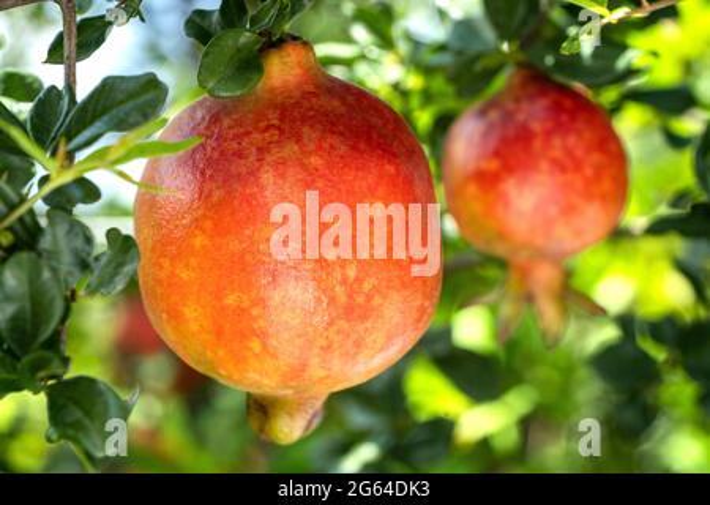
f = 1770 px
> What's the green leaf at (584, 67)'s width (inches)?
I'd say 0.7 inches.
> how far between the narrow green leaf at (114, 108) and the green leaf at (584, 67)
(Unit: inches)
Roughly 8.2 inches.
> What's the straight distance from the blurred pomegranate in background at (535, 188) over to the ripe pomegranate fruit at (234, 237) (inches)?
Around 6.6 inches, point to point.
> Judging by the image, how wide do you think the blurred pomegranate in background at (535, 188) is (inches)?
Approximately 2.5 inches.
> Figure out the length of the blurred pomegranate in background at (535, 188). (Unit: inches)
Probably 3.8 inches.
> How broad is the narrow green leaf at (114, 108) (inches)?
0.6 inches wide.
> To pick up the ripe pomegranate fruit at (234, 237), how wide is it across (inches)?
About 3.4 inches across.
